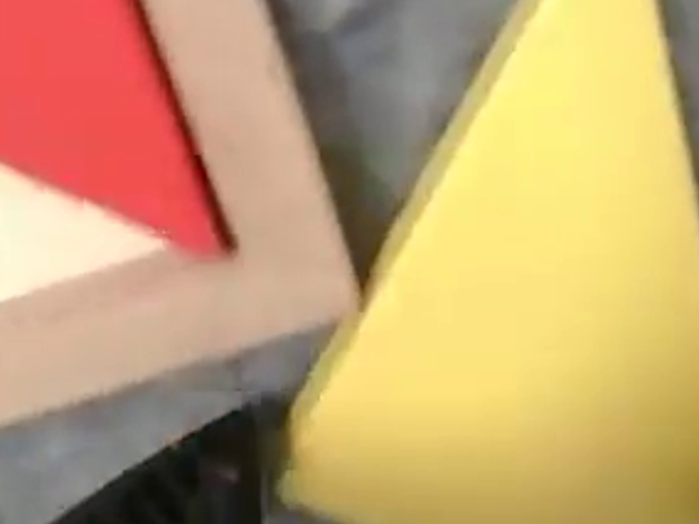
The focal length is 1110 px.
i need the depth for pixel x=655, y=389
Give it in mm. 113
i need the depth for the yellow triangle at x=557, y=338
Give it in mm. 110
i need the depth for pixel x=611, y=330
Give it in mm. 110
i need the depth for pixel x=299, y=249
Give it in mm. 104
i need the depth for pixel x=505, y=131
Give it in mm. 101
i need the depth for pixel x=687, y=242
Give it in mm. 107
